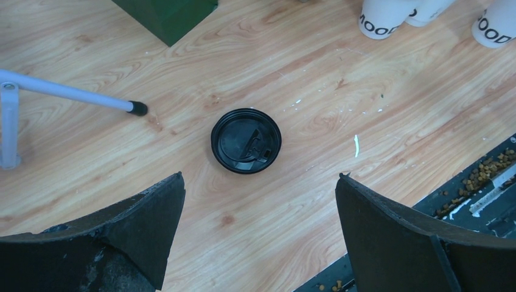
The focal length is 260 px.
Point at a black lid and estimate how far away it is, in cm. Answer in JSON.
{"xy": [246, 135], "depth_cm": 35.9}
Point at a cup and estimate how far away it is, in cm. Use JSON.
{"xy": [493, 28], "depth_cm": 41.7}
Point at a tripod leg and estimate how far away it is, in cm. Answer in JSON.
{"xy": [10, 158], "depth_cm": 29.2}
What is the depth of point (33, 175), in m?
0.338
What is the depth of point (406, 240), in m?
0.077
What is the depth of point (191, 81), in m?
0.391
